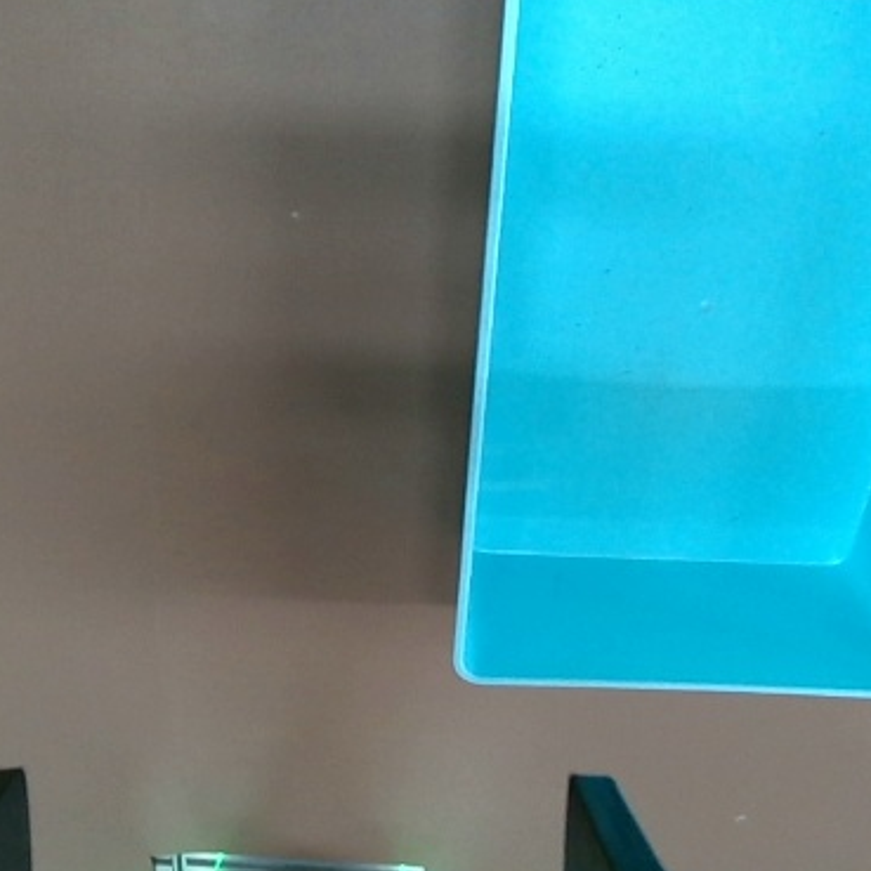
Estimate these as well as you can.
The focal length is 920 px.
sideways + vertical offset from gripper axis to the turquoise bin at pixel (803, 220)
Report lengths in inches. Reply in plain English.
About 8.7 inches right and 5.7 inches up.
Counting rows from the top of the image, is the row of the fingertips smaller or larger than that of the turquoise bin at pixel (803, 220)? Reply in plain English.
The row number is larger for the fingertips.
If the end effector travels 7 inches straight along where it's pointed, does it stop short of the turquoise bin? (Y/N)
Y
